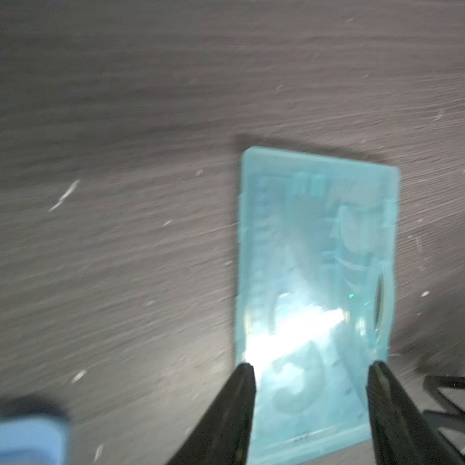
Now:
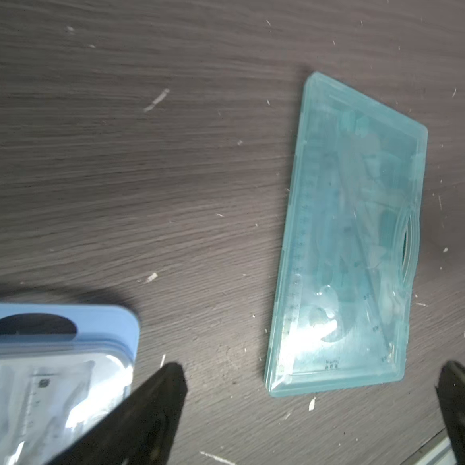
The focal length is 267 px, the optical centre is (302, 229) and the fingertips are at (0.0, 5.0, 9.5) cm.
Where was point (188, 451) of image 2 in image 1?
out of view
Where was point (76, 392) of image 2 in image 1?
out of view
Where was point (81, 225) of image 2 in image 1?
out of view
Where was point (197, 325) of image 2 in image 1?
[135, 412]
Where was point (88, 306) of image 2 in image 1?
[6, 422]
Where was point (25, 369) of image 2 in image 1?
out of view
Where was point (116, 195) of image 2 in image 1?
[29, 302]
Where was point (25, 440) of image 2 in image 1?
out of view
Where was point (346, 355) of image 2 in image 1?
[317, 422]
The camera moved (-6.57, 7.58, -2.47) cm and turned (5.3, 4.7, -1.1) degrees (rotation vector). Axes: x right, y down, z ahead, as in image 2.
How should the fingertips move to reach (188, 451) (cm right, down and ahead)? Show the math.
Match in image 1: out of view, so can't triangulate
Estimated depth ≈ 19.6 cm
Right of the camera ≈ -8.5 cm
Down from the camera ≈ 15.3 cm
Offset = (right, down, depth) − fingertips = (-8.5, 15.3, 19.6) − (0.0, 5.0, 9.5) = (-8.5, 10.3, 10.1) cm
Would the fingertips close on that exact spot? no
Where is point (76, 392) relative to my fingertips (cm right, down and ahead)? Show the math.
Match in image 1: out of view, so can't triangulate
Estimated depth ≈ 14.8 cm
Right of the camera ≈ -12.6 cm
Down from the camera ≈ 8.5 cm
Offset = (right, down, depth) − fingertips = (-12.6, 8.5, 14.8) − (0.0, 5.0, 9.5) = (-12.6, 3.5, 5.3) cm
Would the fingertips close on that exact spot? no
